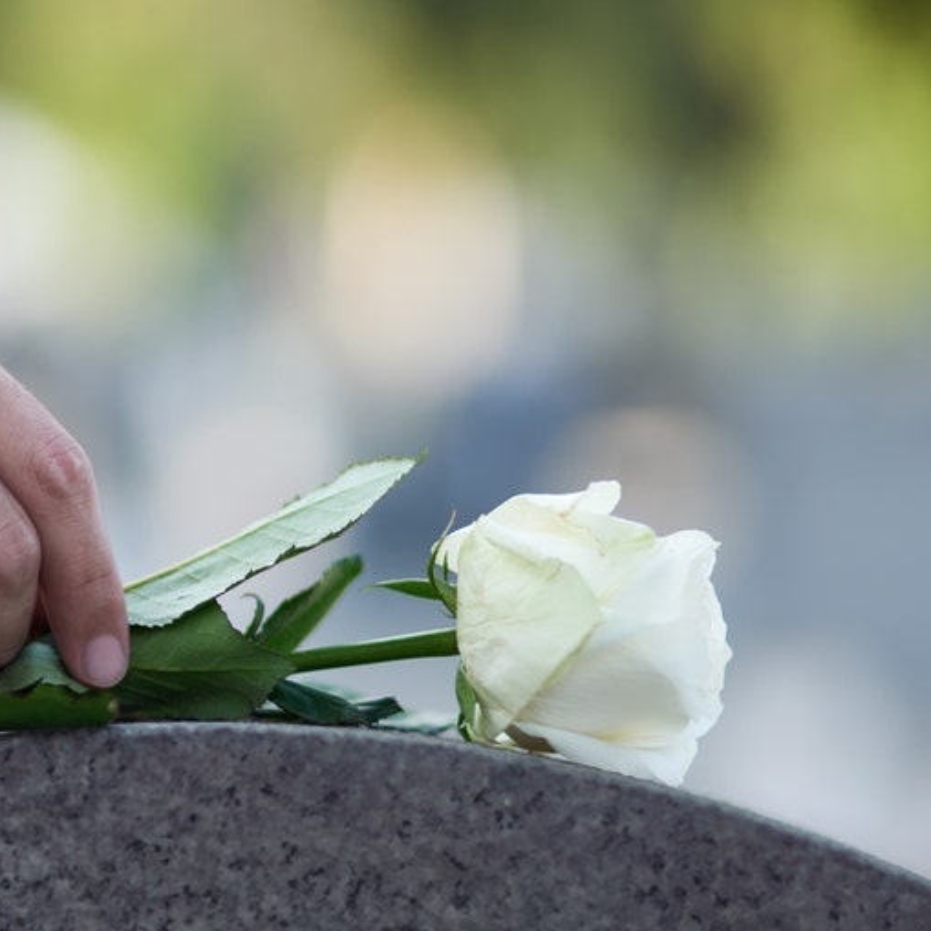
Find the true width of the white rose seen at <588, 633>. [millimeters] roughly 58 mm
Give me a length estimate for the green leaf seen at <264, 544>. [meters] Around 0.065 m, longest side.
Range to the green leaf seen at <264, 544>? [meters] Looks like 0.638 m.
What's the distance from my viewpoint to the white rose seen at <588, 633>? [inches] Close to 23.6 in.
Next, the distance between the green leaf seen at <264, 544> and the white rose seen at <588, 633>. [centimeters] Best guess: 7.1 cm.
